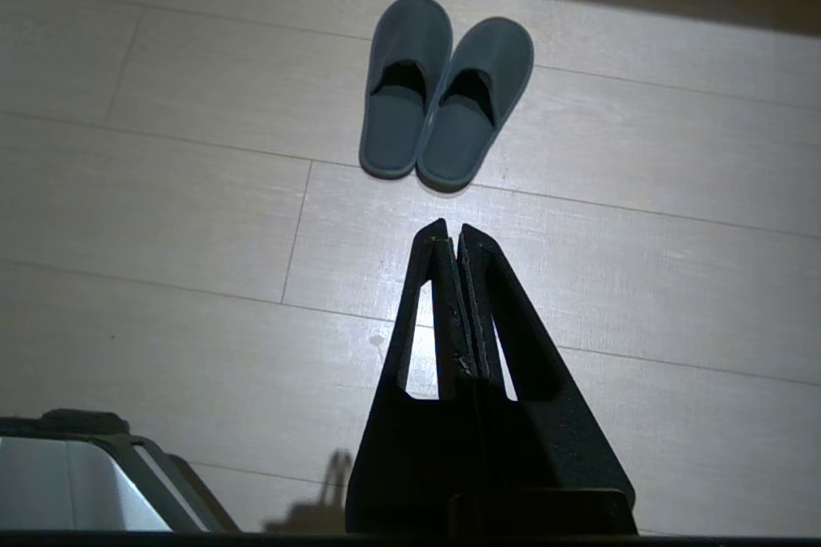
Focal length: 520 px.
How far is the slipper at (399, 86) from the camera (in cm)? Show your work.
Physical size ≈ 9.3 cm
Edges: (368, 76), (433, 97)
Size in the image = √((433 - 368)² + (97 - 76)²) = 68 px
Distance = focal length · physical size / size in the image = 520 · 9.3 / 68 = 71.1 cm
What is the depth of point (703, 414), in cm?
63.7
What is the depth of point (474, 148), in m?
0.693
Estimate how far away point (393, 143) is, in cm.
69.6
